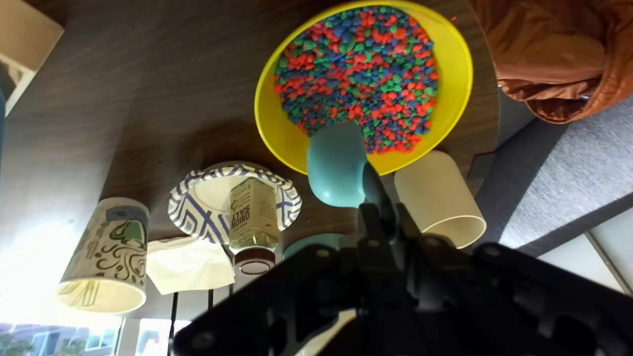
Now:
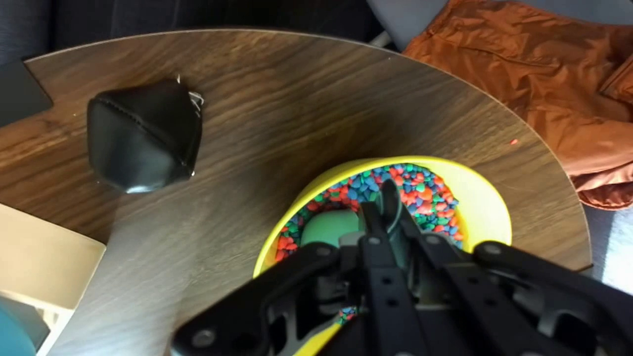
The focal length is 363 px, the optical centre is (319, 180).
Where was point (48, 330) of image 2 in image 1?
[14, 85]
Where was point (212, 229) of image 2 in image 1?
[164, 37]
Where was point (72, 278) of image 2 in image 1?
[32, 46]
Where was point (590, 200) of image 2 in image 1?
[538, 109]
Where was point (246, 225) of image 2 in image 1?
[196, 41]
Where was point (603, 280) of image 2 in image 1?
[529, 187]
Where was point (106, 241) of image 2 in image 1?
[64, 24]
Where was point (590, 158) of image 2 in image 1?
[549, 68]
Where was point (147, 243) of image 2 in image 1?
[102, 35]
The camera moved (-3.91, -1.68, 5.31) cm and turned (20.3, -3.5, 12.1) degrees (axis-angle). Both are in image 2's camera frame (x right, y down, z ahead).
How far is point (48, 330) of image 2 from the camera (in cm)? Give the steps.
Same point in image 1: (14, 85)
Lens distortion: small
Corrected for the turn = (14, 85) rotated by (-20.3, 3.5, -12.1) degrees = (50, 277)
Shift in y = 277 - 330 = -53 px
Pixels from centre = 277 - 180 = 97 px
Depth = (focal length × move down - pixels from centre × move ahead) / shift = (363 × (-1.68) - 97 × 5.31) / (-53) = (-609.84 - 515.07) / (-53) = -1124.91 / (-53) = 21.2 cm
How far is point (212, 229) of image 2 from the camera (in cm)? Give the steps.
Same point in image 1: (164, 37)
Lens distortion: small
Corrected for the turn = (164, 37) rotated by (-20.3, 3.5, -12.1) degrees = (186, 203)
Shift in x = 186 - 212 = -26 px
Pixels from centre = 186 - 319 = -133 px
Depth = (focal length × move right - pixels from centre × move ahead) / shift = (363 × (-3.91) - (-133) × 5.31) / (-26) = (-1419.33 - (-706.23)) / (-26) = -713.1 / (-26) = 27.4 cm
